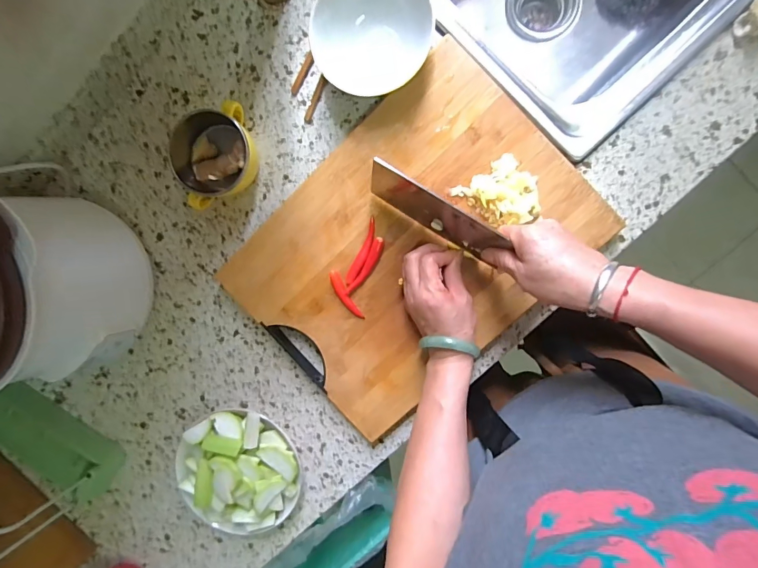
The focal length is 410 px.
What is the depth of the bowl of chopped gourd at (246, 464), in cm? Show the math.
Endpoints: (175, 472), (302, 472)
Physical span ≈ 16.6 cm
Span in pixels = 302 - 175 = 127 px
Depth = focal length · physical span / span in pixels = 410 · 16.6 / 127 = 53.6 cm
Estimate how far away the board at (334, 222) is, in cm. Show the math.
Endpoints: (295, 360), (539, 129)
Physical span ≈ 40.2 cm
Span in pixels = √((539 - 295)² + (360 - 129)²) = 336 px
Depth = focal length · physical span / span in pixels = 410 · 40.2 / 336 = 49.1 cm
